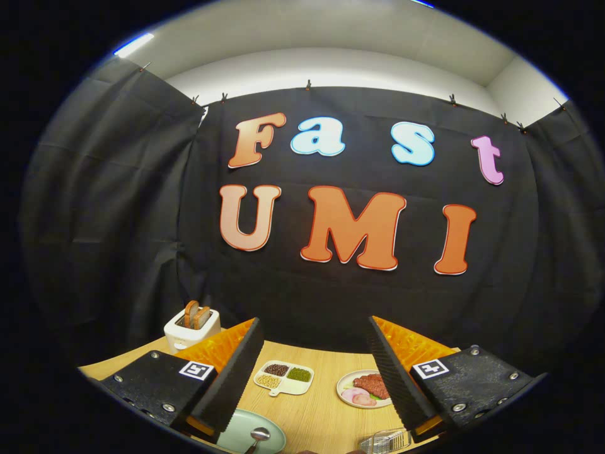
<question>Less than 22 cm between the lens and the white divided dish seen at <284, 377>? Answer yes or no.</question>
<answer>No</answer>
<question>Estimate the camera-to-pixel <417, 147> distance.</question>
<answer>About 68.8 cm</answer>
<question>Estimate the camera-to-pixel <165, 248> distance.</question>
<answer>About 88.9 cm</answer>
